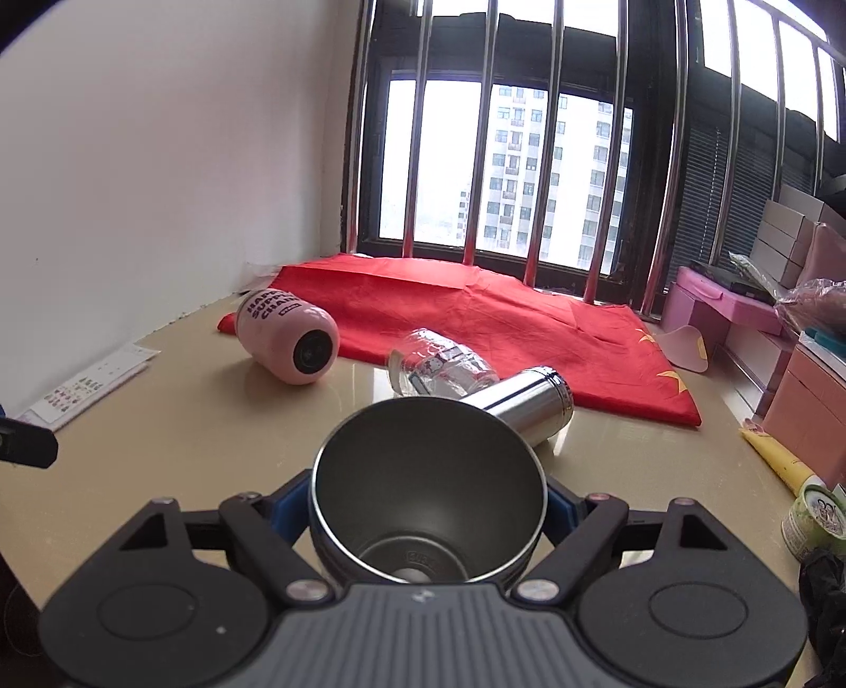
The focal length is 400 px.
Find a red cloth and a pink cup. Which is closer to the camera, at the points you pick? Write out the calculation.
Red cloth: at (606, 354), depth: about 51.1 cm
Pink cup: at (283, 331), depth: about 34.1 cm
Compare the depths: 34.1 < 51.1
Answer: pink cup
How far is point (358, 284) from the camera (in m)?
0.572
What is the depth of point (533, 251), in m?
0.717
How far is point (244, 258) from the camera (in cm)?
65.6
